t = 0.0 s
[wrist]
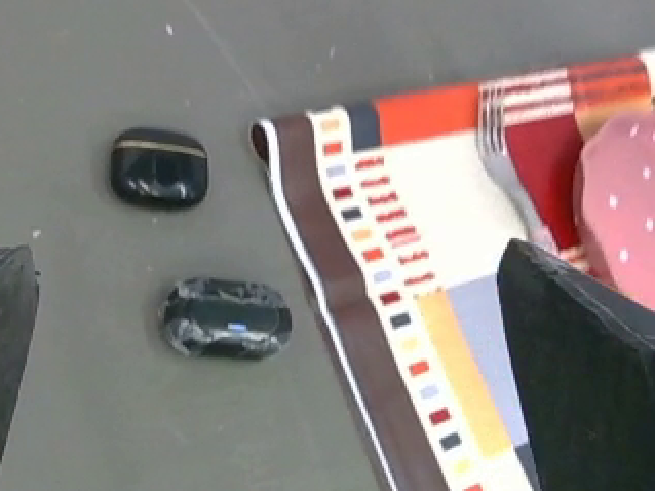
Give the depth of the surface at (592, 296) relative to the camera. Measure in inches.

Approximately 4.7in

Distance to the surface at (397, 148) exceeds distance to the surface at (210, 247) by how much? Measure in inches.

Approximately 3.2in

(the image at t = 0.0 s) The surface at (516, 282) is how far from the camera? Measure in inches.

Approximately 5.7in

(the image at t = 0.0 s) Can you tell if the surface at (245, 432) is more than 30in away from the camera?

No

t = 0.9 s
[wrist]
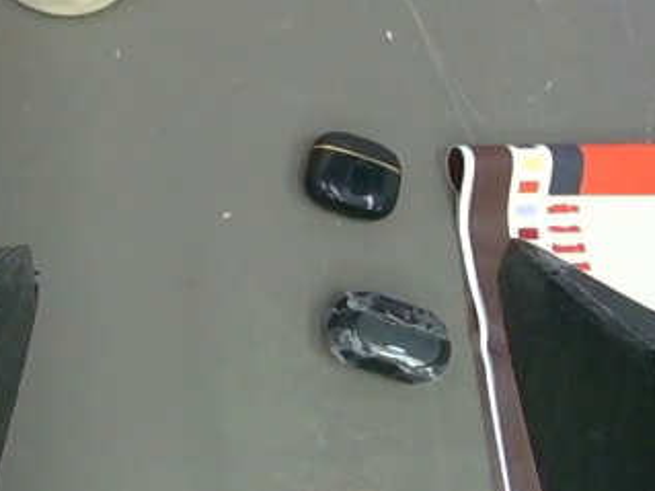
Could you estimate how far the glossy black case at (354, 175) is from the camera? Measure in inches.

Approximately 17.1in

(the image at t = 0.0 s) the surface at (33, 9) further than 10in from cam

Yes

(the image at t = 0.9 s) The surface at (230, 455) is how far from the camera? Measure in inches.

Approximately 15.7in

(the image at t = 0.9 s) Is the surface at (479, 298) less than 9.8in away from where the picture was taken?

No

